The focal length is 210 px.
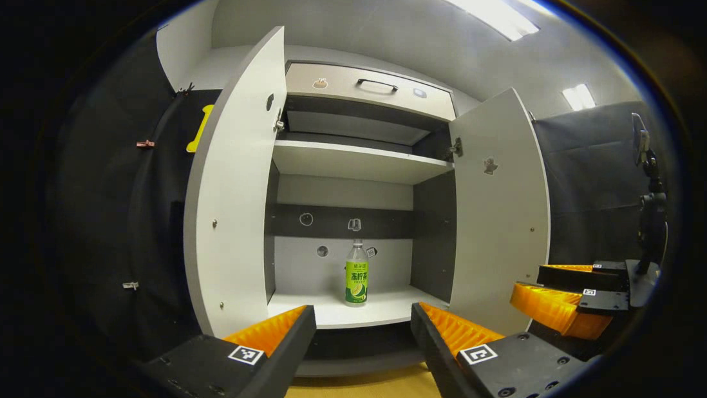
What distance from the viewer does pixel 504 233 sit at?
0.332 meters

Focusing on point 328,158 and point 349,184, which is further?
point 349,184

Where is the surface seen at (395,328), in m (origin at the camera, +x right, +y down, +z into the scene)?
(0.165, 0.598, 0.677)

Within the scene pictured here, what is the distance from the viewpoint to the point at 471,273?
0.408 meters

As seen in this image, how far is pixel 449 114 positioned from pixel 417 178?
26.9cm

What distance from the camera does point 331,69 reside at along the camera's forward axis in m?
0.482

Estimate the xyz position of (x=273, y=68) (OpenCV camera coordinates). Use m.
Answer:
(-0.139, -0.256, 0.269)

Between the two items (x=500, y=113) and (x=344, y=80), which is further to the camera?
(x=344, y=80)

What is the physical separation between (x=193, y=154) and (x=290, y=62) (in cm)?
57.6

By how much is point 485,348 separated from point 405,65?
2.090 metres

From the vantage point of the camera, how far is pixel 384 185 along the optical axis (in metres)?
0.758

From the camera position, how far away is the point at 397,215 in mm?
750

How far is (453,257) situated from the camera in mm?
494

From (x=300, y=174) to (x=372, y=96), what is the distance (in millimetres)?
383

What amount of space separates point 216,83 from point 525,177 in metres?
1.581

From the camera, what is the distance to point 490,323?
29.7 centimetres

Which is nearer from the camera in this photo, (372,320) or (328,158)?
(372,320)

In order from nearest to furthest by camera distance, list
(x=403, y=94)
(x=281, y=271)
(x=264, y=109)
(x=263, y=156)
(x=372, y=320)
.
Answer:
(x=264, y=109), (x=263, y=156), (x=372, y=320), (x=403, y=94), (x=281, y=271)

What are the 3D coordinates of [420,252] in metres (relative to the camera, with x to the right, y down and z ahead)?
(0.238, 0.215, 0.686)

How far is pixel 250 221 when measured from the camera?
301mm

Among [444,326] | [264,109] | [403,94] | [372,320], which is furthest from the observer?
[403,94]

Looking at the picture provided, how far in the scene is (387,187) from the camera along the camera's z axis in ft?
2.496

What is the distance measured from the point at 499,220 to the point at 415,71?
6.094ft
